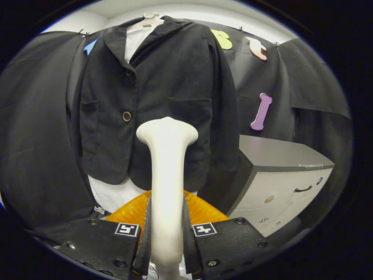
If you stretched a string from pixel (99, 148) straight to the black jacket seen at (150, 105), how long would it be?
A string stretched from pixel (99, 148) to the black jacket seen at (150, 105) would measure 16.6 centimetres.
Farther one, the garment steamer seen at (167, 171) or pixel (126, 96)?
Comparing the garment steamer seen at (167, 171) with pixel (126, 96), the object at greater depth is pixel (126, 96).
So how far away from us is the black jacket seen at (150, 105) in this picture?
The black jacket seen at (150, 105) appears at a camera distance of 24.6 centimetres.
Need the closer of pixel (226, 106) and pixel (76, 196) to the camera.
In the depth comparison of pixel (226, 106) and pixel (76, 196), the closer one is pixel (226, 106).
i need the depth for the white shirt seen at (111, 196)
The distance from the camera to the white shirt seen at (111, 196) is 25.9 centimetres.
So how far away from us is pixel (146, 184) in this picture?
Pixel (146, 184) appears at a camera distance of 25.3 centimetres.
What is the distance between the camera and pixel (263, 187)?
Pixel (263, 187) has a depth from the camera of 23.8 centimetres.
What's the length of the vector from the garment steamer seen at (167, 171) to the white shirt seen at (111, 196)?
In the real scene, the garment steamer seen at (167, 171) and the white shirt seen at (111, 196) are separated by 26.4 centimetres, point to point.
